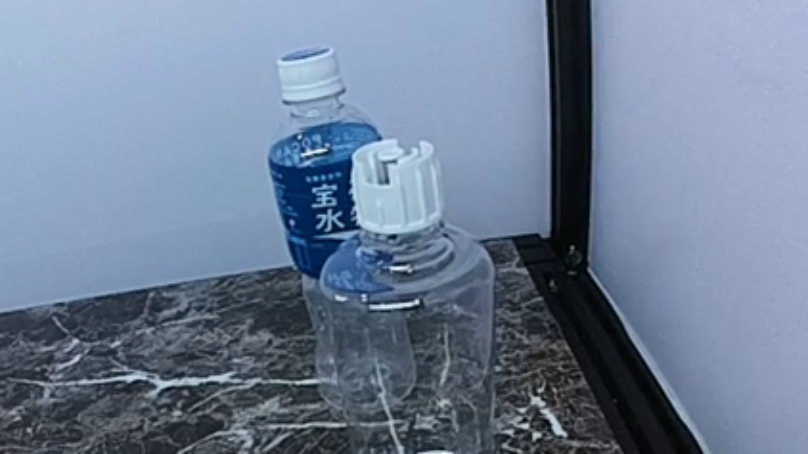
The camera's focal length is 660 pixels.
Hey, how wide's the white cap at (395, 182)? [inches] About 1.3 inches across.
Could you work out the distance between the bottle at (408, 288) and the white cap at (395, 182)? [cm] About 3.9 centimeters.
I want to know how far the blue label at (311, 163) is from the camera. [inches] It's roughly 12.3 inches from the lens.
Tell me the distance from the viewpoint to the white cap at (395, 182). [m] Somewhere near 0.227 meters.
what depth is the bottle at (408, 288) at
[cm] Close to 24.1 centimeters.
